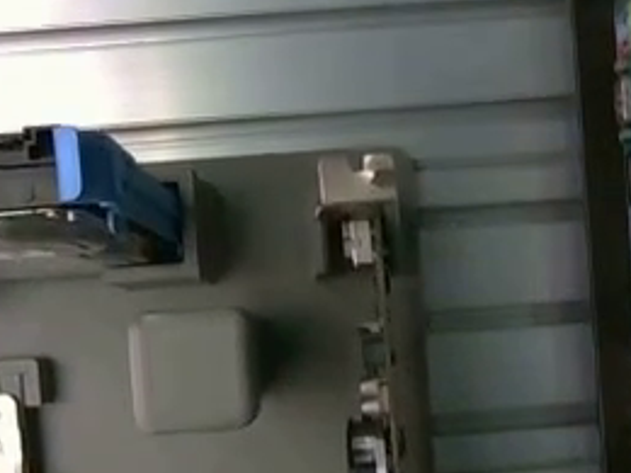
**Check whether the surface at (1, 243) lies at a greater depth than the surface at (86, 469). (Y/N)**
N

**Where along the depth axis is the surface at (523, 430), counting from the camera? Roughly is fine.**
approximately 36cm

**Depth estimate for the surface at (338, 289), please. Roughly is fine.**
approximately 36cm

